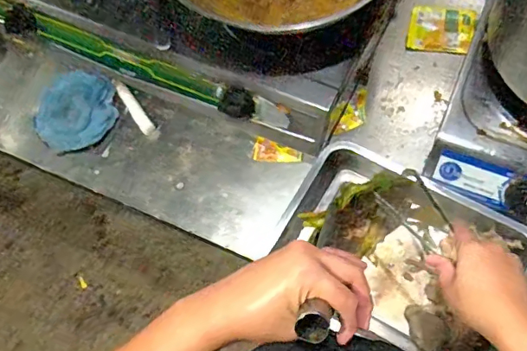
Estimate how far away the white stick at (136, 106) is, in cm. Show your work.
Edge pixels: (115, 83), (153, 136)
True size: about 11.2 cm
Size in pixels = sqrt((153 - 115)^2 + (136 - 83)^2) = 65 px
Focal length: about 480 px
Distance = focal length * true size / size in pixels = 480 * 11.2 / 65 = 82.7 cm
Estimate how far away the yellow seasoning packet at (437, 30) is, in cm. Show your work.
Edge pixels: (407, 29), (475, 29)
True size: about 12.1 cm
Size in pixels = 475 - 407 = 68 px
Distance = focal length * true size / size in pixels = 480 * 12.1 / 68 = 85.4 cm
